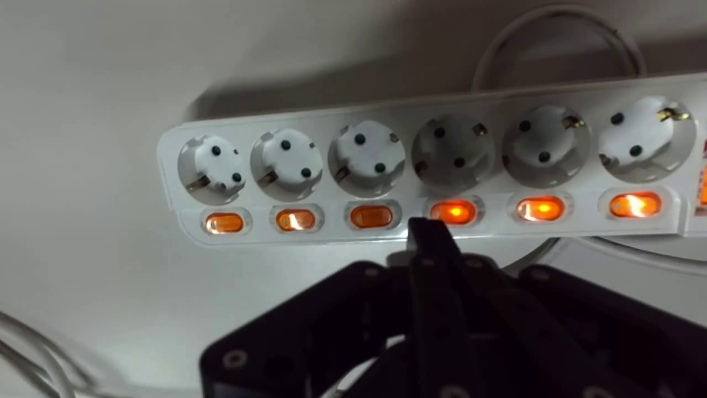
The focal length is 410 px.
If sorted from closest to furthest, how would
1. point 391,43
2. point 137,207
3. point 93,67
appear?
point 391,43 → point 93,67 → point 137,207

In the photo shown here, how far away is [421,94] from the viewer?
9.18 inches

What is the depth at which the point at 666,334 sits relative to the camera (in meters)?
0.095

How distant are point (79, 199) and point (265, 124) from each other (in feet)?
0.536

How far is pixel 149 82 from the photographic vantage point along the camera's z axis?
0.810 ft

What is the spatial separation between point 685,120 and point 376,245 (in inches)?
6.68

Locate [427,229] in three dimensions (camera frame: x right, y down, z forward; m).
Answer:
(0.028, 0.011, 0.156)

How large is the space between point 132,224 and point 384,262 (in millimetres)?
173

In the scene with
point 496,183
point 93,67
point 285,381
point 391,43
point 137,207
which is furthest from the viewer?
point 137,207

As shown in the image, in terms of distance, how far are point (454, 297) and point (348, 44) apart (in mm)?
172

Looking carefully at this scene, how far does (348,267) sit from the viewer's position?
124mm

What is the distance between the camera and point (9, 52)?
251 millimetres

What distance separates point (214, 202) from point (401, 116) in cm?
11.4

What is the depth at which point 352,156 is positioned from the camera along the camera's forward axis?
0.723ft

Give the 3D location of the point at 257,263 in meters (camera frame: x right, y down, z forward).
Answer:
(-0.067, 0.043, 0.277)

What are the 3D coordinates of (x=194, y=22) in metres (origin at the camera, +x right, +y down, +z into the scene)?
(-0.093, -0.103, 0.234)

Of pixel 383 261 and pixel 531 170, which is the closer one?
pixel 531 170

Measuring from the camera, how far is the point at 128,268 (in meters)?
0.288

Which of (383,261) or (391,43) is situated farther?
(383,261)

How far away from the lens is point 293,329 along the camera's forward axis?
0.095 meters

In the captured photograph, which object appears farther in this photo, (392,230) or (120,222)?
(120,222)

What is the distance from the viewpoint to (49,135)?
26.4 centimetres

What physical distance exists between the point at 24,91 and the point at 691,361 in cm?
34.6
